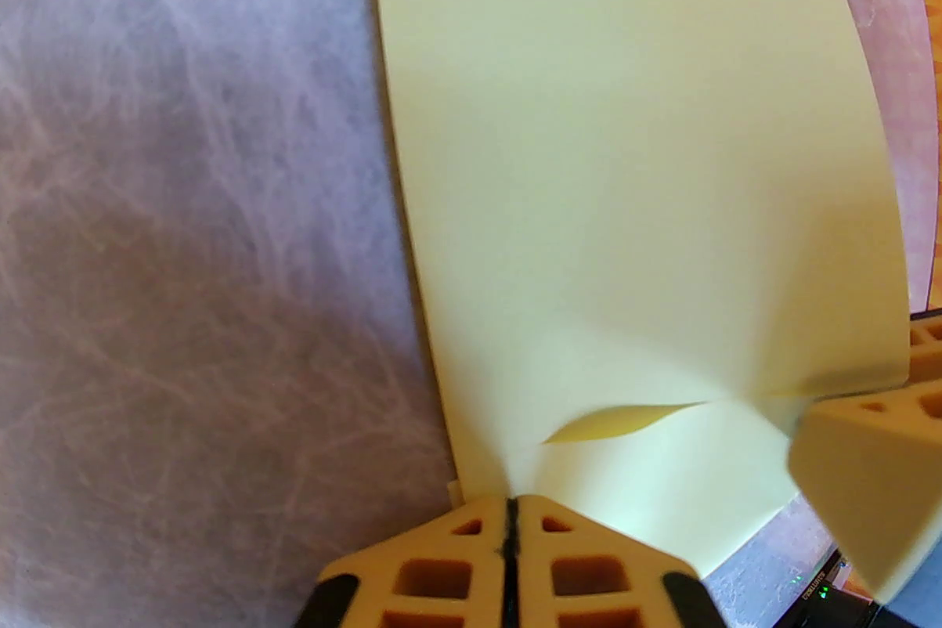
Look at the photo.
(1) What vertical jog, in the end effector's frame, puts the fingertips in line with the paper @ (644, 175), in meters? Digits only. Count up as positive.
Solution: 0.053
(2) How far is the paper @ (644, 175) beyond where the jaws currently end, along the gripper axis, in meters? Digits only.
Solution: 0.024
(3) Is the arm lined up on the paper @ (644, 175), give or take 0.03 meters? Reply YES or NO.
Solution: NO
